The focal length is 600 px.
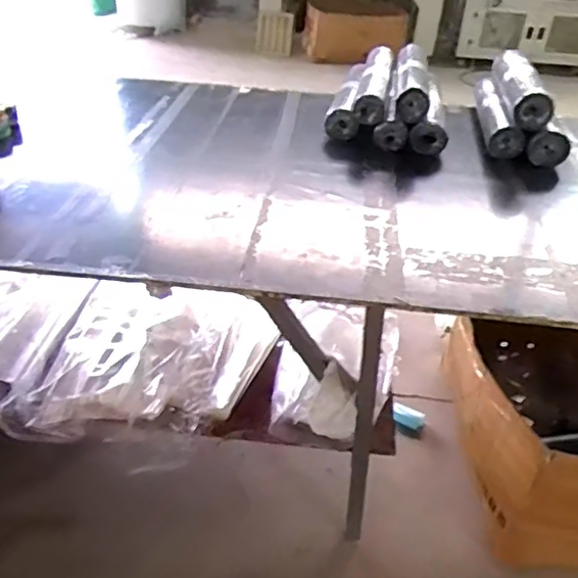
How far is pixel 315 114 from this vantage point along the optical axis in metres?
1.796

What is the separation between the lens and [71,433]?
146.8 cm

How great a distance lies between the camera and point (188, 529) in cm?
172.7

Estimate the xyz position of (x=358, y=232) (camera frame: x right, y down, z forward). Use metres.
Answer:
(0.147, -0.119, 1.256)

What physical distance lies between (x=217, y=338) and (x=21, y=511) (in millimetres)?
731

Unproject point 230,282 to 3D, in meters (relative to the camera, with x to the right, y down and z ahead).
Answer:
(-0.108, -0.012, 1.100)

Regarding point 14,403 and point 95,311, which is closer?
point 14,403

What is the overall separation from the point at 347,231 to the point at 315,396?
0.387m

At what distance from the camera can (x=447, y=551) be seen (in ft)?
4.967

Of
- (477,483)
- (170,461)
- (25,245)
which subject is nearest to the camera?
(25,245)

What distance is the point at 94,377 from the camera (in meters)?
1.475

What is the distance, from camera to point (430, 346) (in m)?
2.408

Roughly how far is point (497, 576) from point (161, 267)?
43.34 inches

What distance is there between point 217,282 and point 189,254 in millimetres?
89

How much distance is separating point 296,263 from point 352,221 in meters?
0.221

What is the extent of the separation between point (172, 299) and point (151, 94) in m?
0.672

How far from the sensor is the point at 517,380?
2054mm

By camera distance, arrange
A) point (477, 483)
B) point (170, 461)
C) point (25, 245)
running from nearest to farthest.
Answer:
point (25, 245)
point (170, 461)
point (477, 483)

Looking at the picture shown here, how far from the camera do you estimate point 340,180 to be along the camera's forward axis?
1510 millimetres

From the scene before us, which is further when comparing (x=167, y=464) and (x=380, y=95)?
(x=380, y=95)

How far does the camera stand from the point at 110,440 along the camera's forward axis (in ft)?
4.922

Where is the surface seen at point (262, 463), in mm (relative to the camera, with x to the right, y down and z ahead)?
(-79, 526, 1801)

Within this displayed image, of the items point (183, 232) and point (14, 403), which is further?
point (14, 403)
